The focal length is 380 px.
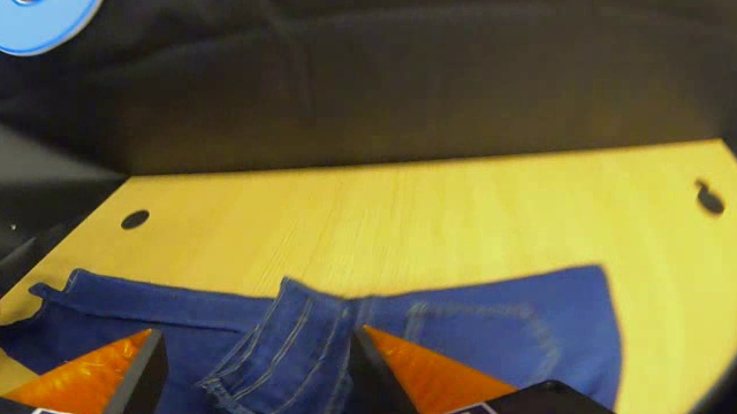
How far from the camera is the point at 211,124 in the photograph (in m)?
0.454

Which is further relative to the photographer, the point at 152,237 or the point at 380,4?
the point at 152,237

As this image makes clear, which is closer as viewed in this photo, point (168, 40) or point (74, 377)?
point (74, 377)

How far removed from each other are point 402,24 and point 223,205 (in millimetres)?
383

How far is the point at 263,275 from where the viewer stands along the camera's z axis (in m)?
0.406

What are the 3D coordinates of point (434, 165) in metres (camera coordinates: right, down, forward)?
(0.094, -0.063, 0.508)

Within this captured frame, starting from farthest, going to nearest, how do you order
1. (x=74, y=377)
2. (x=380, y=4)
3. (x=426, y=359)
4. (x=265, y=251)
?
(x=265, y=251)
(x=380, y=4)
(x=426, y=359)
(x=74, y=377)

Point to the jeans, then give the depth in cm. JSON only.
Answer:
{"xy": [496, 323], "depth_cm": 27.9}

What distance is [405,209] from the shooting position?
0.457 metres

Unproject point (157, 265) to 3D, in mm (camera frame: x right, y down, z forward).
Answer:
(-282, 98, 440)

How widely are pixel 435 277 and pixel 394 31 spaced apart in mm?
280

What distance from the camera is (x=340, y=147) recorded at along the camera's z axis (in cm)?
47.8

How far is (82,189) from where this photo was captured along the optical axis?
1.954 ft

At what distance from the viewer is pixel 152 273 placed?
427 mm

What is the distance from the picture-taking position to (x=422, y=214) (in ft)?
1.465

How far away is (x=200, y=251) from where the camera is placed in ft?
1.485

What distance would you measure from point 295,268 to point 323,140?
0.189 m

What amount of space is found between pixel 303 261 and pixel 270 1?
32.5 cm
